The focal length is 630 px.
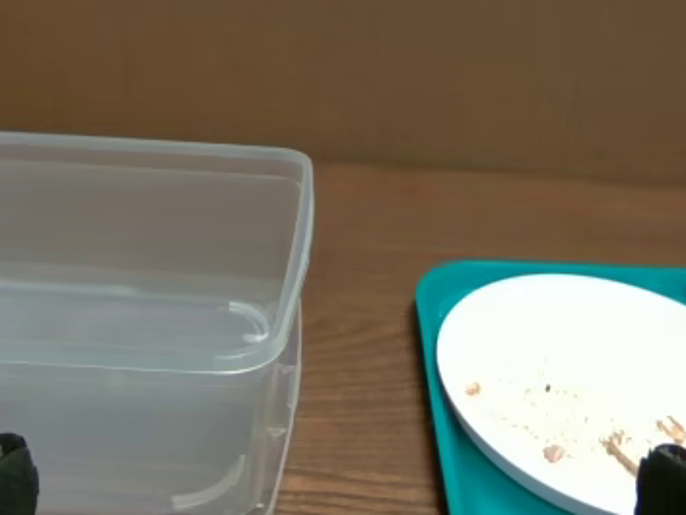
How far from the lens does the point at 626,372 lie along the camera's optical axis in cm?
36.1

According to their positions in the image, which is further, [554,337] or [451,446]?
[554,337]

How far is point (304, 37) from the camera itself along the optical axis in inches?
21.71

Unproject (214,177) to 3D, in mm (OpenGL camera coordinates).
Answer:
(-74, 46, -365)

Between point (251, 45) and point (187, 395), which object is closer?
point (187, 395)

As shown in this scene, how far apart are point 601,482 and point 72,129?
540 mm

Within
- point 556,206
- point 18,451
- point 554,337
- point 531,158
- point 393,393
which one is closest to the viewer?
point 18,451

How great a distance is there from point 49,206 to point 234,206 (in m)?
0.116

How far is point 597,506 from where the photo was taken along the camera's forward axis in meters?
0.273

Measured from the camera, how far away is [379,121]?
1.930ft

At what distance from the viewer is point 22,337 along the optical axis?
0.370m

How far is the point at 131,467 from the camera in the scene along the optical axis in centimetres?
28.2

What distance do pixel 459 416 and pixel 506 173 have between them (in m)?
0.349

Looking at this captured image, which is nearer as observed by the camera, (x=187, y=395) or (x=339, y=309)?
(x=187, y=395)

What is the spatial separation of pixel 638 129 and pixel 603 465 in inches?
15.24

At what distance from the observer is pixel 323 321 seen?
15.73 inches

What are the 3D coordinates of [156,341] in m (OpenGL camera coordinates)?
(-0.110, -0.049, -0.372)

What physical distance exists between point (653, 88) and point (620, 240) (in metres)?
0.159

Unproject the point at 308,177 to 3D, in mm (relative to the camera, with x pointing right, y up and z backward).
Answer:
(-18, 42, -332)

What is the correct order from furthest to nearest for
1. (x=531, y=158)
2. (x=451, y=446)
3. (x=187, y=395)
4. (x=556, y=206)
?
1. (x=531, y=158)
2. (x=556, y=206)
3. (x=451, y=446)
4. (x=187, y=395)

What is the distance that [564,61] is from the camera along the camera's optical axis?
1.821 feet

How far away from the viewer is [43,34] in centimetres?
55.5

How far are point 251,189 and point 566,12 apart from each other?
1.119 feet
